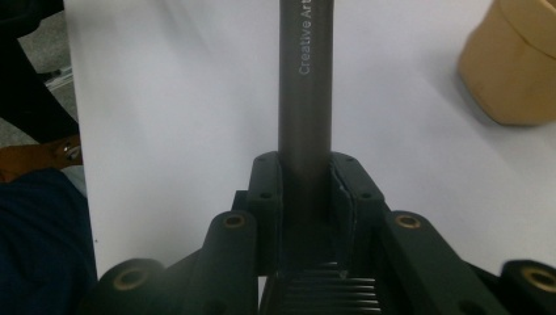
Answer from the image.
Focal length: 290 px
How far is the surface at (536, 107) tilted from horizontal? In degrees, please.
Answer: 79°
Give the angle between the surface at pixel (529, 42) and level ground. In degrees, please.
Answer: 89°
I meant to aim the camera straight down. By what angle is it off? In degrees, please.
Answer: 24°
